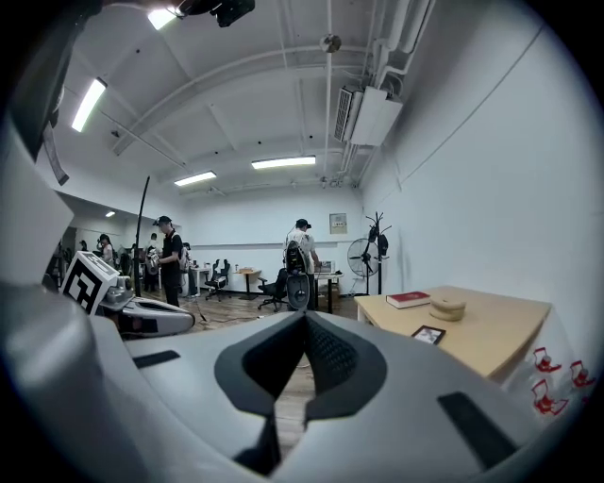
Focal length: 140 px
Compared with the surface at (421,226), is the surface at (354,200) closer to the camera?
No
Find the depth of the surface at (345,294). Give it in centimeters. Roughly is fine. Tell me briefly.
The distance between the lens and the surface at (345,294) is 349 centimeters.
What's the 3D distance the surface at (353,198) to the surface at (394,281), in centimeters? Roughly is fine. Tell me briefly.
distance from the surface at (353,198) to the surface at (394,281) is roughly 242 centimeters
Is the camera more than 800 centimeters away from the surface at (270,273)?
No
